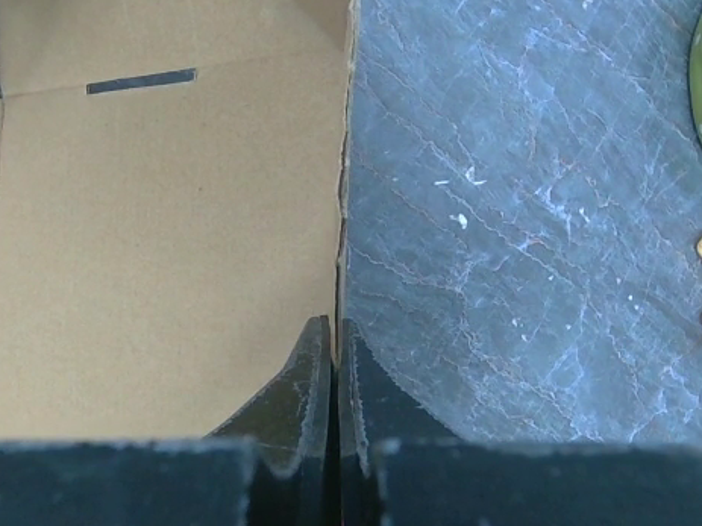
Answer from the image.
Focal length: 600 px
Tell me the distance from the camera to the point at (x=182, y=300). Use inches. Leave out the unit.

8.1

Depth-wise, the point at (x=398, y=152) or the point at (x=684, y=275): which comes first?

point at (x=398, y=152)

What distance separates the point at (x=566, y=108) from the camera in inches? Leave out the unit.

13.0

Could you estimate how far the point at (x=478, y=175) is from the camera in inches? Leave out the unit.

12.5

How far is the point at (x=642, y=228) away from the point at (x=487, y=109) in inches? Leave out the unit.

4.7

